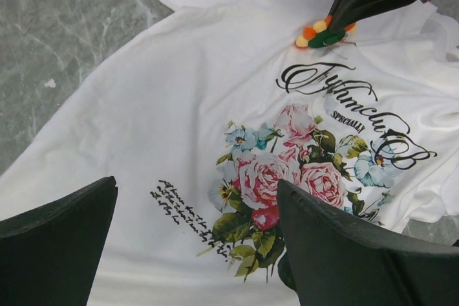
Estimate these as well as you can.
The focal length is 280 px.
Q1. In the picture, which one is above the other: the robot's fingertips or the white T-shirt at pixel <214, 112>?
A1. The white T-shirt at pixel <214, 112>.

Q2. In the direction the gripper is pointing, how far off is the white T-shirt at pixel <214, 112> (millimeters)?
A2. Roughly 162 millimeters.

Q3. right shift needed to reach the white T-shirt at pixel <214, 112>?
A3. Yep.

